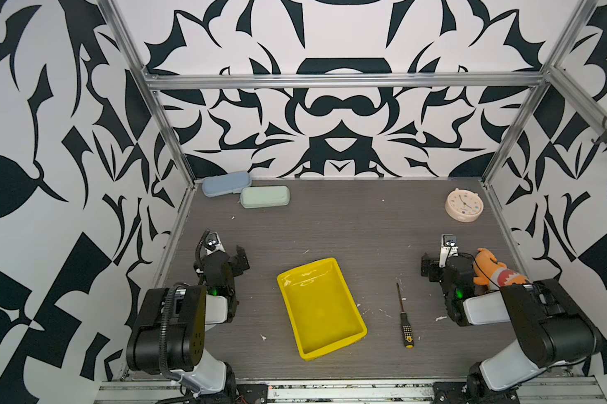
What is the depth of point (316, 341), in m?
0.836
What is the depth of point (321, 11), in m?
0.824
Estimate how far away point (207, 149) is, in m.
1.178
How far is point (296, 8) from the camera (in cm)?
81.6
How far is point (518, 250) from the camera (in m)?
1.091
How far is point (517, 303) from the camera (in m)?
0.503
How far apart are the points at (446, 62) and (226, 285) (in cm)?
88.0
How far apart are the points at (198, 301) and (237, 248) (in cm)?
38.8
